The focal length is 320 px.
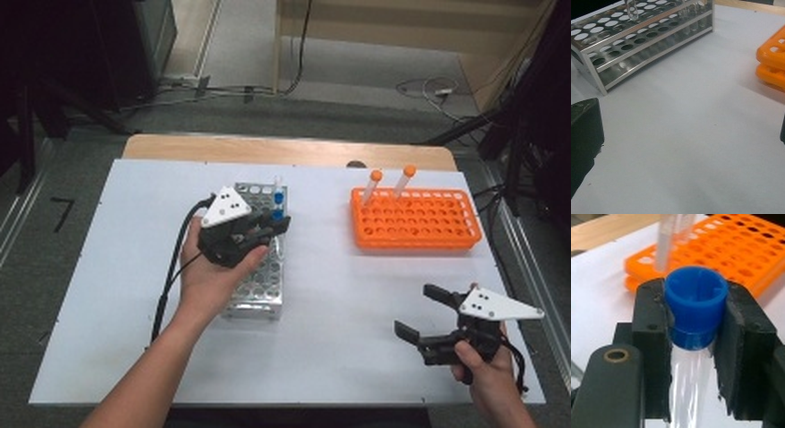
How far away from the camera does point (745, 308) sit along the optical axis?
0.093 m

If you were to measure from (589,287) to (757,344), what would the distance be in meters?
0.321

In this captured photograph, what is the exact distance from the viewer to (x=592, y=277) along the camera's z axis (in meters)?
0.390

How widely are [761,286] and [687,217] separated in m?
0.119

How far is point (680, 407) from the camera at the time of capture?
0.361 ft

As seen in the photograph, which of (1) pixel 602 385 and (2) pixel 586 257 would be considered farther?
(2) pixel 586 257

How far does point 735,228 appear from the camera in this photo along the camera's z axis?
17.58 inches

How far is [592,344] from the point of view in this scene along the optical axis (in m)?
0.310

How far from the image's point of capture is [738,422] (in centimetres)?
27.5

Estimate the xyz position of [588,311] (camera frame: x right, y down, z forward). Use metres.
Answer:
(-0.098, -0.011, 0.343)

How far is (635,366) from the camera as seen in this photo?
0.232 feet

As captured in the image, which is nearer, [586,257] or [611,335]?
[611,335]

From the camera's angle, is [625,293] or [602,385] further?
[625,293]

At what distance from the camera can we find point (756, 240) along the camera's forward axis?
0.429 metres

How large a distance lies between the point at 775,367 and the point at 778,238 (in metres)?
0.403

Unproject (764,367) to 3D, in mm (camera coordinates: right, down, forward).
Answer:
(22, 12, 83)

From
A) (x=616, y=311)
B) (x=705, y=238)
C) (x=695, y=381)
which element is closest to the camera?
(x=695, y=381)

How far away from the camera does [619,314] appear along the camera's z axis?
349 millimetres

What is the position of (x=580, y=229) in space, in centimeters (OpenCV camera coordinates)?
(-16.2, -15.1, 51.6)

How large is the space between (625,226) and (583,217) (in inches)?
60.25

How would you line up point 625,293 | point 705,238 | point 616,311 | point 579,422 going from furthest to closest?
1. point 705,238
2. point 625,293
3. point 616,311
4. point 579,422

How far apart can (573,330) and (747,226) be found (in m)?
0.283
